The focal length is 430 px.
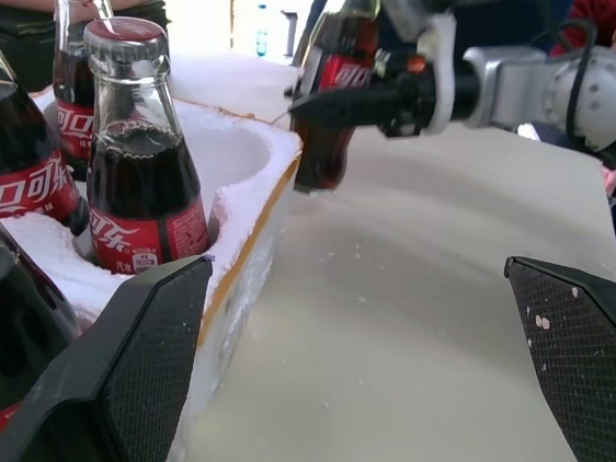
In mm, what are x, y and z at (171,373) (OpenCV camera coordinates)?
(-25, 26, 79)

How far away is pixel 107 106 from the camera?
0.563ft

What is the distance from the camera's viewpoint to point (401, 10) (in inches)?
12.92

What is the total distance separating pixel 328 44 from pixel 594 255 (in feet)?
1.06

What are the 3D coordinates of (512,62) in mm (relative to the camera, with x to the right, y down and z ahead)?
(150, -124, 313)

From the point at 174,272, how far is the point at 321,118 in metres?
0.25

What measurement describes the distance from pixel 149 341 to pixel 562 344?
0.07 meters

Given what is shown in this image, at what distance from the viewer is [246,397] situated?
0.25 meters

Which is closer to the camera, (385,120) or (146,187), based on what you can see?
(146,187)

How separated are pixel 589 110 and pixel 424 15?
5.46 inches

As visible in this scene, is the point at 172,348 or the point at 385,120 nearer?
the point at 172,348

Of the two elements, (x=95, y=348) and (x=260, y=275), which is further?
(x=260, y=275)

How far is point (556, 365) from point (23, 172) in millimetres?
220

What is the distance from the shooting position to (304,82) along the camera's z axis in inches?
13.26

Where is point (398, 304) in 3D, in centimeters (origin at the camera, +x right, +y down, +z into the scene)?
(6.8, 5.6, 32.3)

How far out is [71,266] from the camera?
0.628 ft

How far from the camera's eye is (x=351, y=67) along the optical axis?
1.045ft

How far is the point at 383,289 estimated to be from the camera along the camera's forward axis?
0.33 meters

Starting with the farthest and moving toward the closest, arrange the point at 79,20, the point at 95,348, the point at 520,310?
the point at 79,20 → the point at 520,310 → the point at 95,348

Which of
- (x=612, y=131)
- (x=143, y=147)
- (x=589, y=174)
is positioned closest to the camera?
(x=143, y=147)

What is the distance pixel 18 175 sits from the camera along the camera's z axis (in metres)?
0.20

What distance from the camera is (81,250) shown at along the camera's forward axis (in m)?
0.20

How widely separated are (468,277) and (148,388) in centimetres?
33.0
